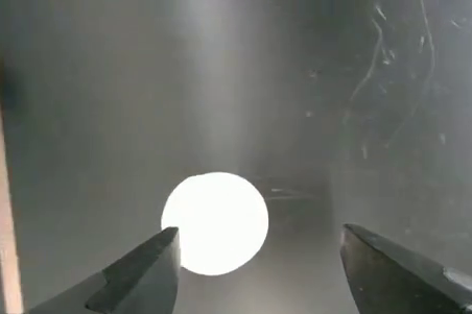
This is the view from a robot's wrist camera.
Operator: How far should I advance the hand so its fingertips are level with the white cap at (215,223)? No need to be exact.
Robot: About 4 cm, forward only.
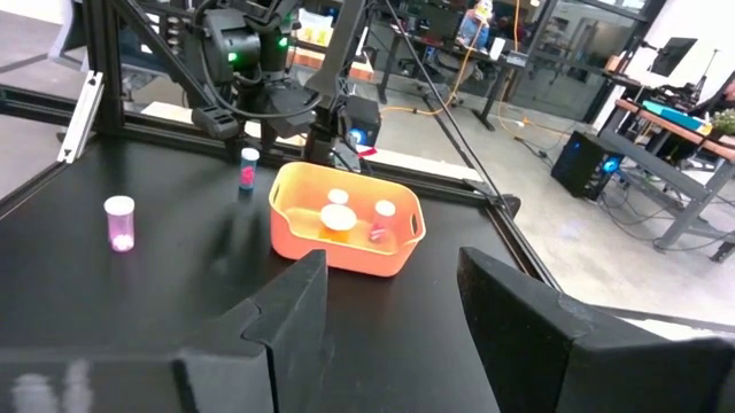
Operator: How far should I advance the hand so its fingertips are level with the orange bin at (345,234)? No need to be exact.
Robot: About 34 cm, forward only.
